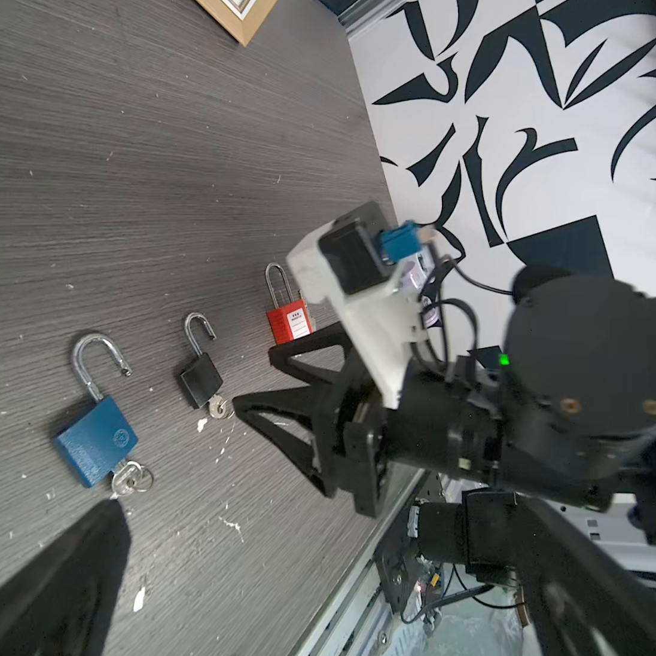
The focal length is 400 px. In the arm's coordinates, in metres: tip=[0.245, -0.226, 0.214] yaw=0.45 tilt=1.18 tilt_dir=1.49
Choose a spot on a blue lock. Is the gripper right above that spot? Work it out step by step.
Blue lock: at (96, 444)
Going straight down, the gripper lands at: (5, 520)
Gap right in the image ≈ 0.031 m
Gap up in the image ≈ 0.036 m
Image right, in the arm's axes = (cos(yaw), sin(yaw)) = (cos(0.45), sin(0.45)) = (0.900, 0.435)
Image up, in the arm's axes = (-sin(yaw), cos(yaw)) = (-0.435, 0.900)
Move = gap right × image right + gap up × image up = 0.031 × (0.900, 0.435) + 0.036 × (-0.435, 0.900) = (0.012, 0.046) m
Goal = tip + move = (0.245, -0.226) + (0.012, 0.046) = (0.257, -0.180) m
Distance to move = √(0.012² + 0.046²) = 0.048 m
Lined up (within 0.02 m)? 0.048 ≥ 0.02, so no
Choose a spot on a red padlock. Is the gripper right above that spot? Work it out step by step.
Red padlock: at (292, 324)
Going straight down, the gripper lands at: (5, 520)
Gap right in the image ≈ 0.190 m
Gap up in the image ≈ 0.157 m
Image right, in the arm's axes = (cos(yaw), sin(yaw)) = (cos(0.45), sin(0.45)) = (0.900, 0.435)
Image up, in the arm's axes = (-sin(yaw), cos(yaw)) = (-0.435, 0.900)
Move = gap right × image right + gap up × image up = 0.190 × (0.900, 0.435) + 0.157 × (-0.435, 0.900) = (0.103, 0.224) m
Goal = tip + move = (0.245, -0.226) + (0.103, 0.224) = (0.348, -0.002) m
Distance to move = √(0.103² + 0.224²) = 0.247 m
Lined up (within 0.02 m)? 0.247 ≥ 0.02, so no
